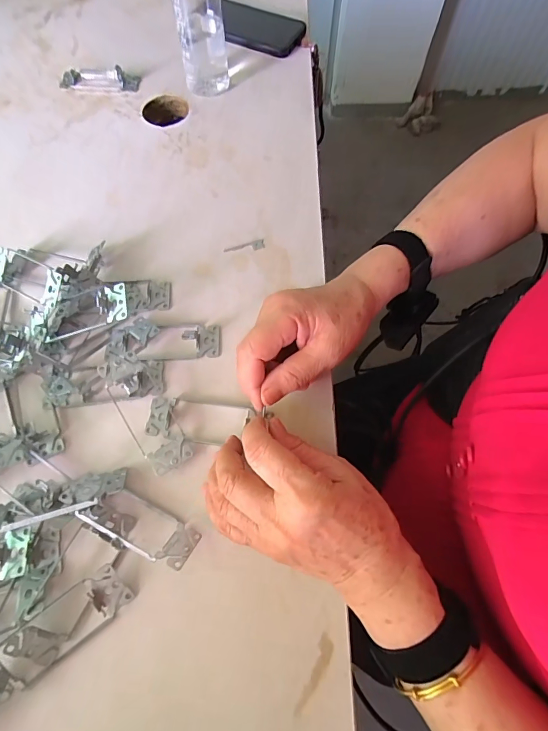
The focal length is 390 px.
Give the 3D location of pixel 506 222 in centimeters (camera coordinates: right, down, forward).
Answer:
(20.9, -12.9, 34.7)

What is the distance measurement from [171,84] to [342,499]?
21.77 inches

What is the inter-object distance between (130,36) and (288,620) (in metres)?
0.768

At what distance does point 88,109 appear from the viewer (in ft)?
1.646

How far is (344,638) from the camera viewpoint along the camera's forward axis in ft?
0.894

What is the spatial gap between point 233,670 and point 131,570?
0.100 m

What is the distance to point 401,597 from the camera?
9.54 inches

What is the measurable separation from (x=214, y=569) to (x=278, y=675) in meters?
0.080

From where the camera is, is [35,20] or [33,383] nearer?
[33,383]

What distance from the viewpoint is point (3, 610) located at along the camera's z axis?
10.88 inches

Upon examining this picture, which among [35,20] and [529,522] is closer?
[529,522]

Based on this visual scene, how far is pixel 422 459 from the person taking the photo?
356mm

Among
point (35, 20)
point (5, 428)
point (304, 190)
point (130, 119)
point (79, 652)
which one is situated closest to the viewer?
point (79, 652)

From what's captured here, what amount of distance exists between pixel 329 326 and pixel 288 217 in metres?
0.180

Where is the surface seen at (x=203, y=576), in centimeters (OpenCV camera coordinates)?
(-5.3, 15.7, 28.7)

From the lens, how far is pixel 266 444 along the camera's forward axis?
256 millimetres

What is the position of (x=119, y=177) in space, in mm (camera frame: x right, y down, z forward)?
(-179, -218, 447)

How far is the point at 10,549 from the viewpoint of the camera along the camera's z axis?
282mm

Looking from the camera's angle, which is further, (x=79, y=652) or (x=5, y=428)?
(x=5, y=428)

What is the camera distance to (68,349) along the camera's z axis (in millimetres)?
361

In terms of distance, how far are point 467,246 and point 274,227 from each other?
0.630 ft

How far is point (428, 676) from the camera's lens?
0.775 feet

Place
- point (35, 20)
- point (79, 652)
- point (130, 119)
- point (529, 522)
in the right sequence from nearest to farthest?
point (529, 522) < point (79, 652) < point (130, 119) < point (35, 20)
